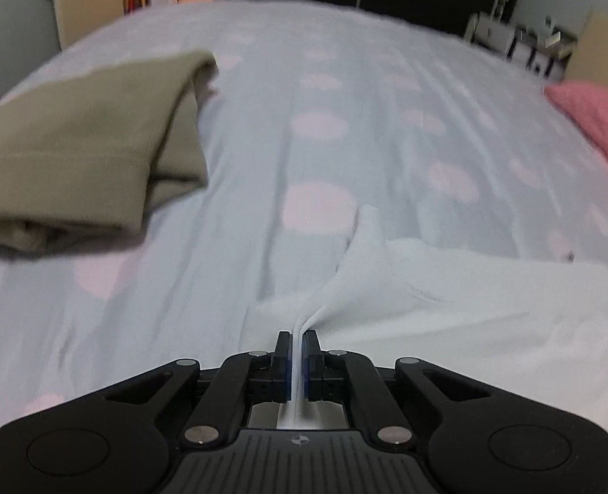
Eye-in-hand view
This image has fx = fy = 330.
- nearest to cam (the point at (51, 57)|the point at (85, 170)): point at (85, 170)
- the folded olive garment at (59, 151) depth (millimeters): 206
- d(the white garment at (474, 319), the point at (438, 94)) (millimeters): 484
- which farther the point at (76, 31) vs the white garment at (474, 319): point at (76, 31)
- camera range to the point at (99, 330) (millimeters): 191
